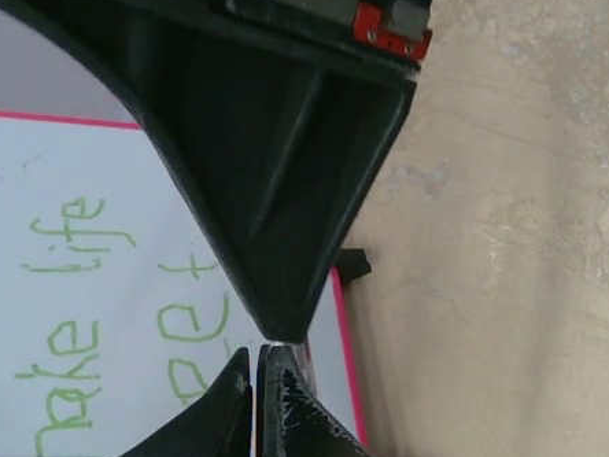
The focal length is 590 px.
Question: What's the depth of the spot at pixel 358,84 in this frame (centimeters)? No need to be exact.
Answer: ~14 centimeters

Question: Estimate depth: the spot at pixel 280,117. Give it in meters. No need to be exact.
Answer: ~0.14 meters

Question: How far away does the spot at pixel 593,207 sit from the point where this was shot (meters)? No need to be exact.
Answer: ~0.35 meters

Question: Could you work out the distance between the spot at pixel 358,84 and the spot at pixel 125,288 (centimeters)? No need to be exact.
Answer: ~27 centimeters

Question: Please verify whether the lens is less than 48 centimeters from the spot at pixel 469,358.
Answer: yep

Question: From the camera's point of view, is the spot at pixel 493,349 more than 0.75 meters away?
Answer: nope

